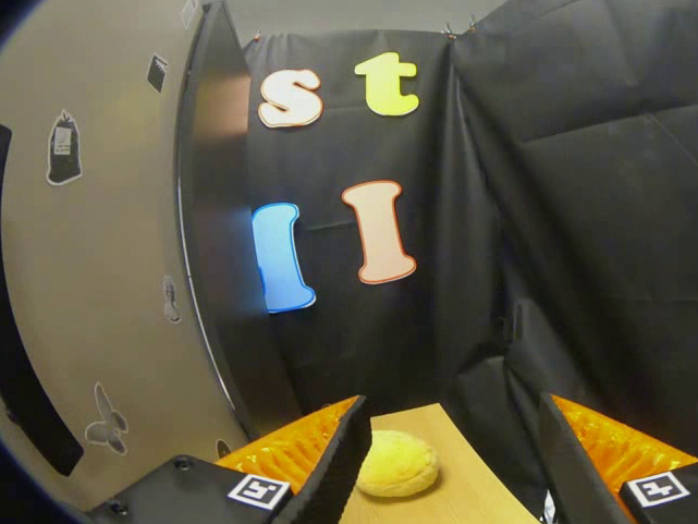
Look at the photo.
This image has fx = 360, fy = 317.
Q: Tell me how far into the scene the spot at pixel (331, 361) sits, measured from the camera. No need to be exact.
A: about 0.96 metres
Q: Tell me how far into the scene the spot at pixel (310, 198) sits, measured from the camera. No need to be exact.
A: about 0.94 metres
Q: Tell me how far into the scene the spot at pixel (431, 364) sits, measured from the camera. No need to be exact.
A: about 0.99 metres
